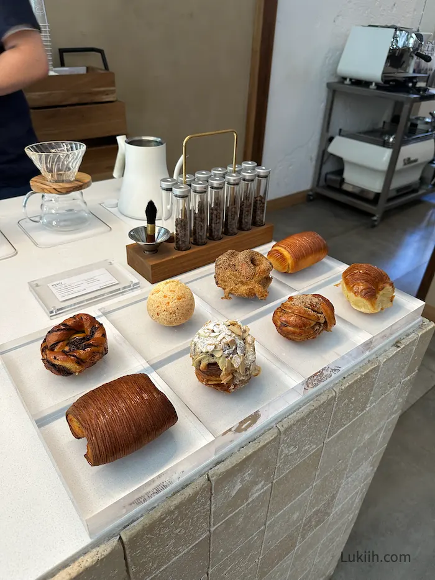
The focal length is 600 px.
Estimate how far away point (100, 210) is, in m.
1.403
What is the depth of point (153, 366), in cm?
91.2
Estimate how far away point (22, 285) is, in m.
1.106
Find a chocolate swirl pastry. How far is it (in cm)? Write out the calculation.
Location: (120, 417)
Opposite edges: (74, 436), (168, 398)
Span in pixels = √((168 − 74)² + (436 − 398)²) = 101 px
Real span ≈ 13.4 cm
Depth = focal length × real span ÷ span in pixels = 600 × 13.4 ÷ 101 = 79.6 cm
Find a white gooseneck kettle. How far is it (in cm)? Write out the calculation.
Location: (141, 174)
Opposite edges: (138, 218), (144, 136)
Span in pixels = √((144 − 138)² + (218 − 136)²) = 82 px
Real span ≈ 17.9 cm
Depth = focal length × real span ÷ span in pixels = 600 × 17.9 ÷ 82 = 131.0 cm
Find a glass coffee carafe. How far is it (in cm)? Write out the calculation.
Location: (59, 172)
Opposite edges: (54, 141), (63, 230)
Span in pixels = √((63 − 54)² + (230 − 141)²) = 89 px
Real span ≈ 19.1 cm
Depth = focal length × real span ÷ span in pixels = 600 × 19.1 ÷ 89 = 128.8 cm
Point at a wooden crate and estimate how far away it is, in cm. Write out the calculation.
Location: (191, 256)
Opposite edges: (132, 267), (272, 235)
Span in pixels = √((272 − 132)² + (267 − 235)²) = 144 px
Real span ≈ 27.6 cm
Depth = focal length × real span ÷ span in pixels = 600 × 27.6 ÷ 144 = 115.0 cm
